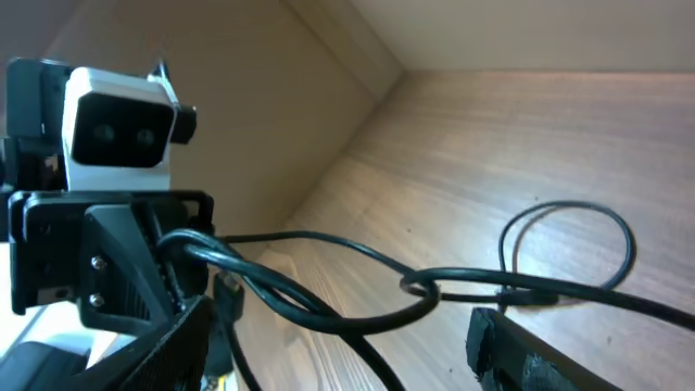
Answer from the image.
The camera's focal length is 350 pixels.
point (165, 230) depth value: 177 millimetres
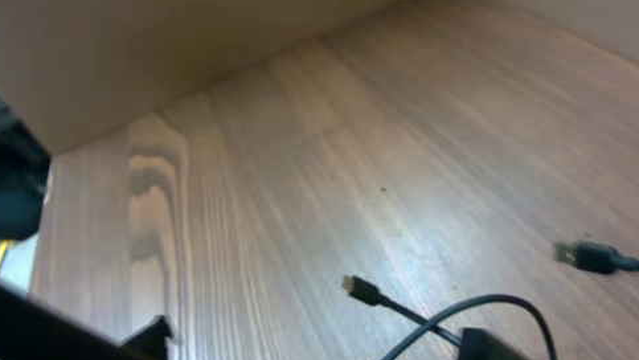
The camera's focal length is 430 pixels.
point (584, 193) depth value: 412 millimetres
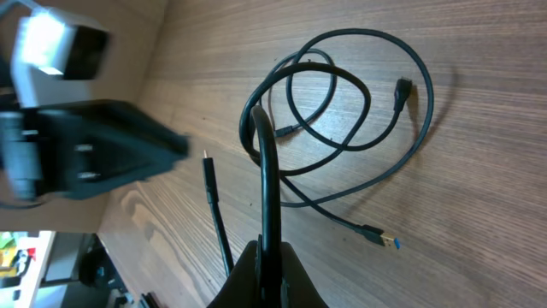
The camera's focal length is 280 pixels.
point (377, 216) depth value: 305 millimetres
